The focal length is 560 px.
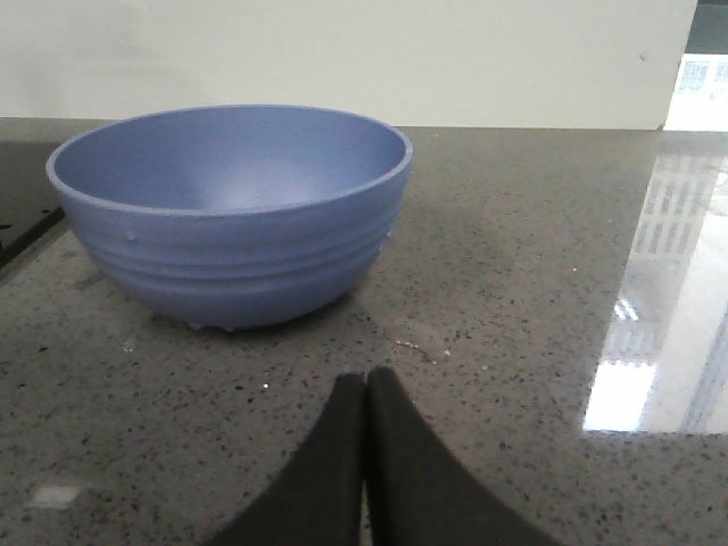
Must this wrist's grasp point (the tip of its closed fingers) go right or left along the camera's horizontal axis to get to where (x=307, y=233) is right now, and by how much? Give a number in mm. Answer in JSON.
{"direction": "left", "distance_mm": 22}

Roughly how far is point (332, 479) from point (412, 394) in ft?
0.465

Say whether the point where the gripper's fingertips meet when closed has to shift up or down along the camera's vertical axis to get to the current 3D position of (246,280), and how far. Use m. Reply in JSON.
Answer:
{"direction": "up", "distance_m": 0.025}

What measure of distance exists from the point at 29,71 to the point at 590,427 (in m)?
0.572

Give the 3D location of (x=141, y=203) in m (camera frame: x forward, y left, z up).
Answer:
(0.290, 0.118, 0.030)

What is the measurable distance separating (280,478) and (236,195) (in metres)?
0.261

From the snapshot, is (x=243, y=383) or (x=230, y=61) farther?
(x=230, y=61)

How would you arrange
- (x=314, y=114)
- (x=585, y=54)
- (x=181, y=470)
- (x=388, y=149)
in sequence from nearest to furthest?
(x=181, y=470) < (x=388, y=149) < (x=314, y=114) < (x=585, y=54)

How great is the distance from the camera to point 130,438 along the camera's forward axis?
0.631 ft

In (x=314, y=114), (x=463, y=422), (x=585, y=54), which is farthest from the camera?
(x=585, y=54)

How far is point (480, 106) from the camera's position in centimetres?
53.8

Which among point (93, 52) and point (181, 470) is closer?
point (181, 470)

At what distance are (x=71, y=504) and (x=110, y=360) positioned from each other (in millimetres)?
70

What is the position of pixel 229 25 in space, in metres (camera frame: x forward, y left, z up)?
(0.508, 0.126, 0.213)

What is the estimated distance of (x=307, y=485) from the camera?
2.90 inches

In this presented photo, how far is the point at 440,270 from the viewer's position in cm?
29.9

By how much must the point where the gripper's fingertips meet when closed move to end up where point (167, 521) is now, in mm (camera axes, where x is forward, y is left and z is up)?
(47, 59, -44)

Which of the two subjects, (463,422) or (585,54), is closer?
(463,422)

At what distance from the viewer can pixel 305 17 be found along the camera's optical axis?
1.650 ft

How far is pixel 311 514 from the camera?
67 millimetres

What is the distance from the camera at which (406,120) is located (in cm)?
54.6

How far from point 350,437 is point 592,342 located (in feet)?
0.616

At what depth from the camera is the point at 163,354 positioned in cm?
23.3

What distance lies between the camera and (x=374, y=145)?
0.906 ft

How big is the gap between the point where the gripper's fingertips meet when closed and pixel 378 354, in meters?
0.118

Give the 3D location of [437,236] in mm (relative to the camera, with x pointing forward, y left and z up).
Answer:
(336, -42, 15)

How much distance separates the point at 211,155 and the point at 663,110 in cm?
44.0
